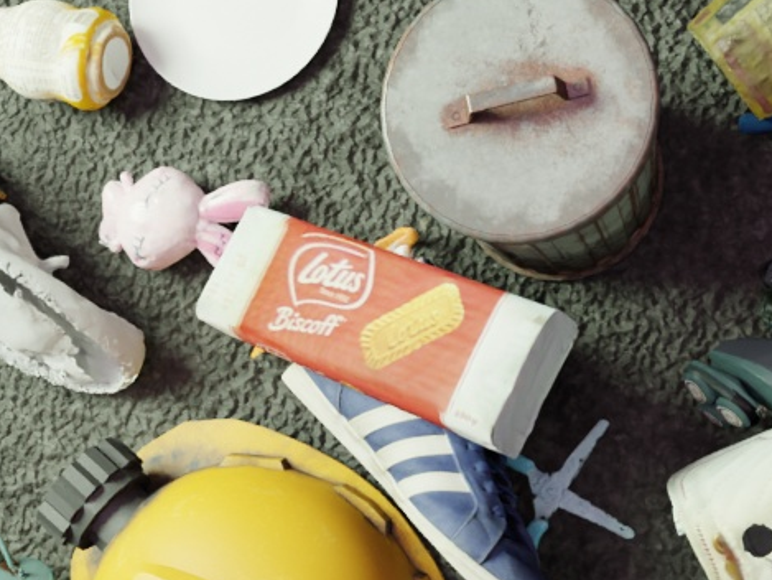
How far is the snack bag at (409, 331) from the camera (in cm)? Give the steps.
Edge pixels: (224, 249), (548, 391)
Physical size parallel to the image plane ≈ 18.9 cm
Size in the image = √((548 − 224)² + (391 − 249)²) = 354 px
Focal length ≈ 1510 px
Depth = focal length × physical size / size in the image = 1510 × 18.9 / 354 = 80.6 cm
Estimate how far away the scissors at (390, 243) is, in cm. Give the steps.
Edge pixels: (251, 351), (419, 233)
Physical size parallel to the image plane ≈ 12.1 cm
Size in the image = √((419 − 251)² + (351 − 233)²) = 205 px
Depth = focal length × physical size / size in the image = 1510 × 12.1 / 205 = 89.1 cm
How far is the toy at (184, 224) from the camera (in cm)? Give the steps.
Edge pixels: (106, 182), (267, 206)
Physical size parallel to the image plane ≈ 9.9 cm
Size in the image = √((267 − 106)² + (206 − 182)²) = 163 px
Depth = focal length × physical size / size in the image = 1510 × 9.9 / 163 = 91.7 cm
